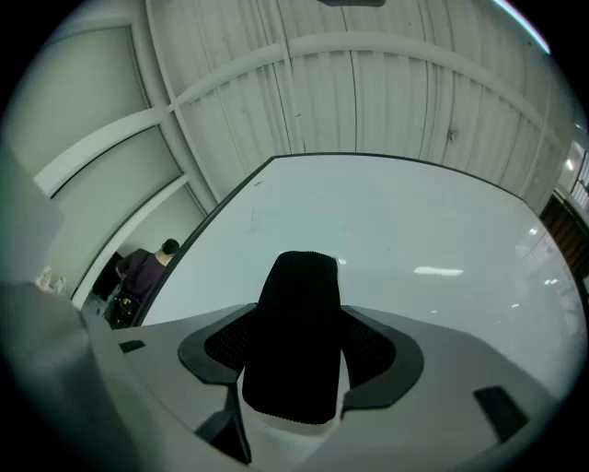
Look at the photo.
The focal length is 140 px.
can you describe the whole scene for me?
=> a gripper with a black block between its jaws is in front of a big glossy white panel with a dark edge. behind it is a pale ribbed wall, and pale framed panels run along the left. someone in a dark purple top is off to the left, facing away.
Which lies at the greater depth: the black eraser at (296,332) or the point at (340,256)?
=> the point at (340,256)
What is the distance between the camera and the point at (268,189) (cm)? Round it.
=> 27cm
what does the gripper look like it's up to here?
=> probably wiping a white board
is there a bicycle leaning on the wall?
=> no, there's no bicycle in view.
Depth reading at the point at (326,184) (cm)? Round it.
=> 25cm
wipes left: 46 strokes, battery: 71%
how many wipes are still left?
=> there are 46 strokes left.
